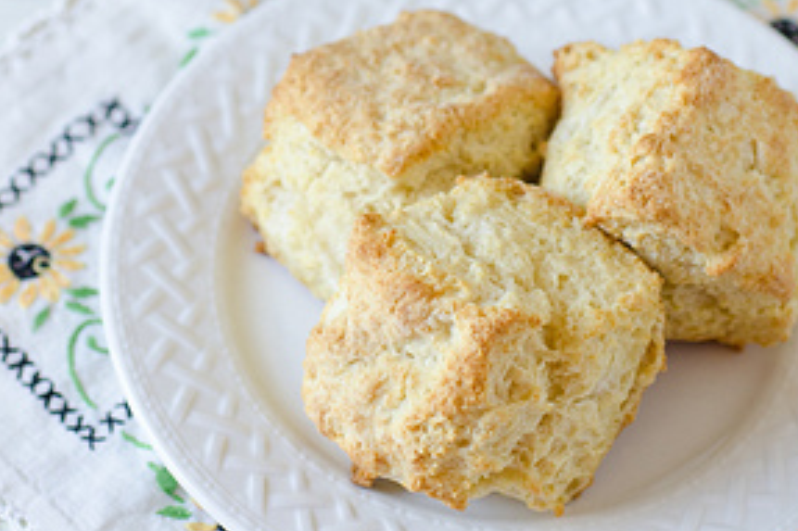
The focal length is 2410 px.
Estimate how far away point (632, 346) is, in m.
0.472
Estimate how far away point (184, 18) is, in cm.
58.0
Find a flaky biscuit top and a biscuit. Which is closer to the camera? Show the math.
Flaky biscuit top: pixel (404, 90), depth: about 50.8 cm
Biscuit: pixel (485, 346), depth: about 45.7 cm
Compare the depths: 45.7 < 50.8
Answer: biscuit
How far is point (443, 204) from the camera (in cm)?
48.5
